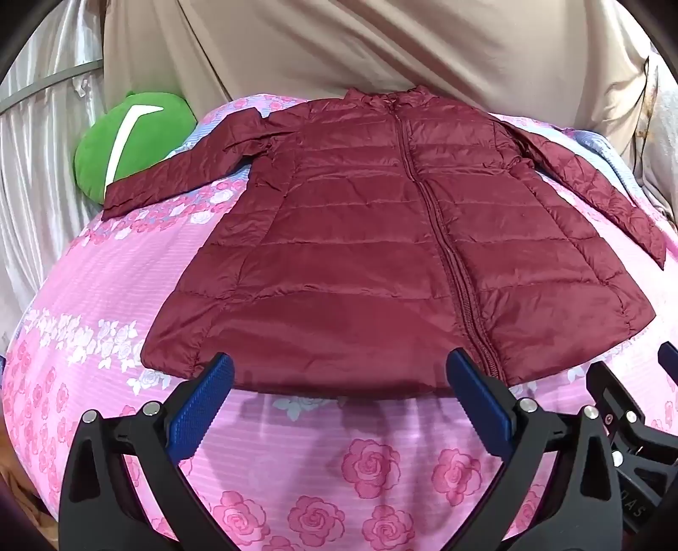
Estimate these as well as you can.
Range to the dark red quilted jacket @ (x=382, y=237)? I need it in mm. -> approximately 226 mm
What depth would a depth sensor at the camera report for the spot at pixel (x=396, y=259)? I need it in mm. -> approximately 203 mm
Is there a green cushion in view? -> Yes, there is a round green cushion on the left.
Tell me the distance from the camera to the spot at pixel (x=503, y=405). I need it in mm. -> approximately 66 mm
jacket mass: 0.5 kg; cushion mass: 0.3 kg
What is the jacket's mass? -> 0.5 kg
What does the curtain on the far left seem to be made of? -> Shiny, satin-like fabric.
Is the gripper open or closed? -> The gripper is open.
